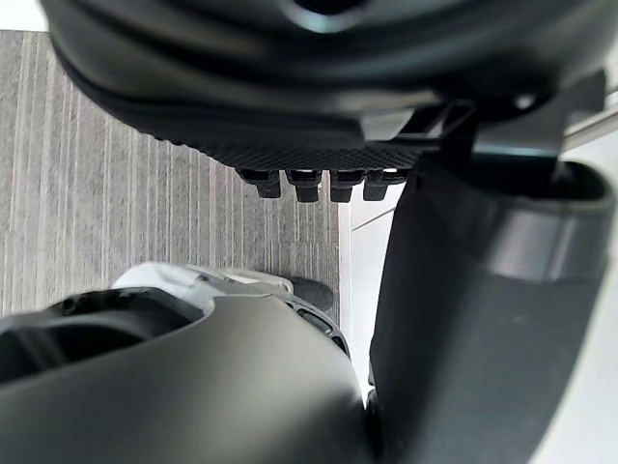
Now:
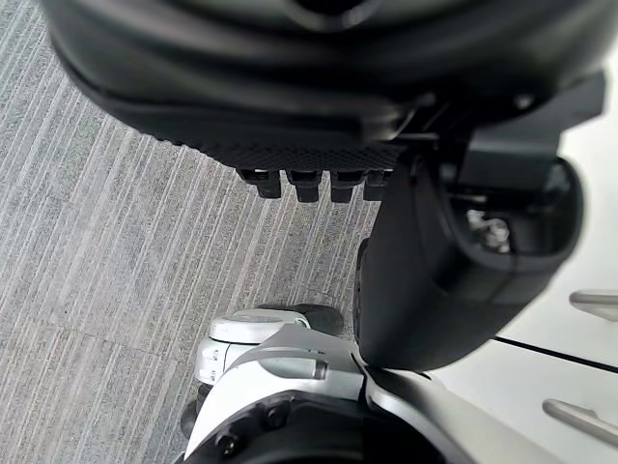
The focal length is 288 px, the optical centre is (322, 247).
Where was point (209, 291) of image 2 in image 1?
hidden
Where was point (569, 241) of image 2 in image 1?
on the gripper
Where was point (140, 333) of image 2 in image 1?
hidden
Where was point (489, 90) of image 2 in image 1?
on the gripper
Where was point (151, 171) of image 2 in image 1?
[82, 174]
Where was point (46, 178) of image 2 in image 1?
out of view
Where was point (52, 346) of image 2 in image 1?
hidden
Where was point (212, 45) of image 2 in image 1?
on the gripper
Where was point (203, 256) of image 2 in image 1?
[166, 241]
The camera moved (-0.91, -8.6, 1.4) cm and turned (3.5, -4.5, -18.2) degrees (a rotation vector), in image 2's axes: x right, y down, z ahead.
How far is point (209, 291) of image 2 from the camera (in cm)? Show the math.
In image 1: hidden, so can't triangulate
Depth ≈ 59.9 cm
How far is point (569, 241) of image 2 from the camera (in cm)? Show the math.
In image 1: it moves with the camera, so can't triangulate
Depth ≈ 4.4 cm
